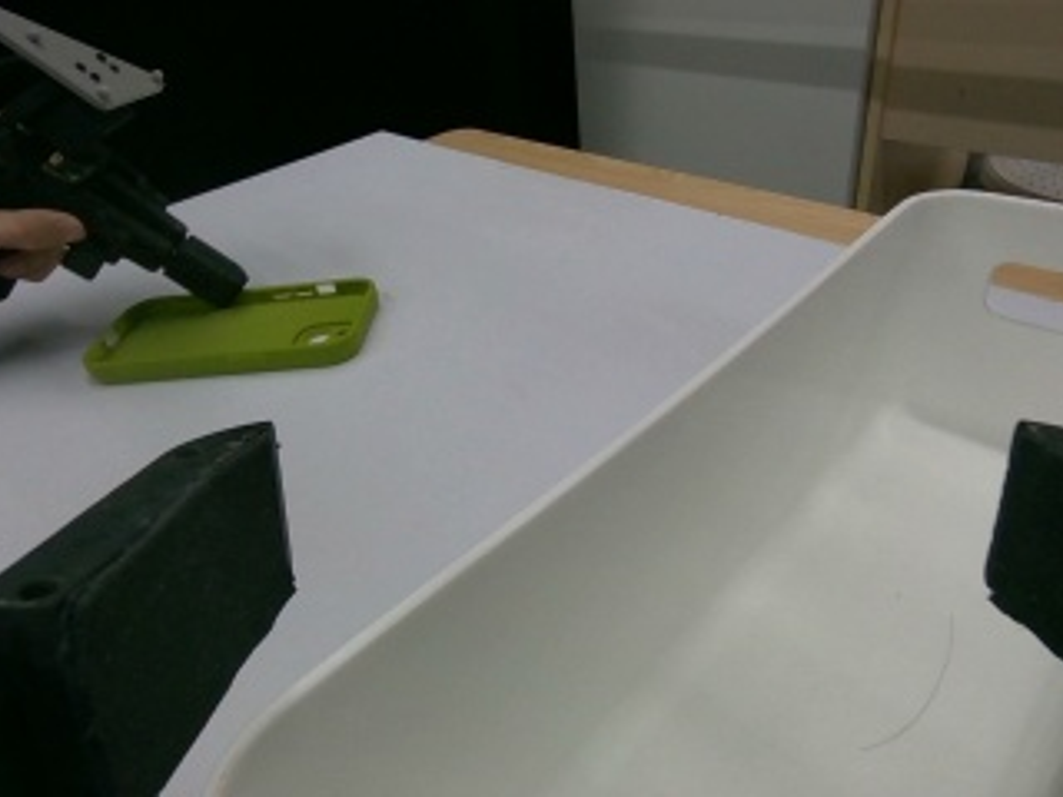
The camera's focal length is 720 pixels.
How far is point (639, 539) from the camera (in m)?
0.179
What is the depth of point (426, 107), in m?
1.400
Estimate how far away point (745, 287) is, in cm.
39.8
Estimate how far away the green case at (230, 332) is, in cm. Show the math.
Physical span ≈ 15.9 cm
Opposite edges: (89, 347), (370, 318)
Apparent span = sqrt((370 - 89)^2 + (347 - 318)^2) = 282 px
Depth = focal length * physical span / apparent span = 720 * 15.9 / 282 = 40.6 cm
